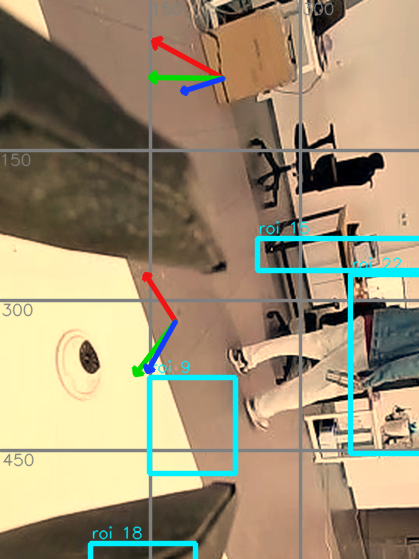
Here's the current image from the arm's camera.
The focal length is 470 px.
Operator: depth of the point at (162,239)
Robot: around 0.084 meters
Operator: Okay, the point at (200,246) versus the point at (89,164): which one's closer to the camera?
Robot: the point at (89,164)
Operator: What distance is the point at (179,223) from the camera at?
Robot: around 0.079 meters
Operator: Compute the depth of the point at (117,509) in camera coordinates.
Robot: around 0.080 meters
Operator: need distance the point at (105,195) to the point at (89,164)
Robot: around 0.007 meters
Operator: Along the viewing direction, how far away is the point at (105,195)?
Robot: around 0.071 meters
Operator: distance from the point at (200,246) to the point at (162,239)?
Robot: around 0.008 meters
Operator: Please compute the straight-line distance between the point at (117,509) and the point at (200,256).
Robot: around 0.049 meters
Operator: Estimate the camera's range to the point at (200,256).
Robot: around 0.092 meters
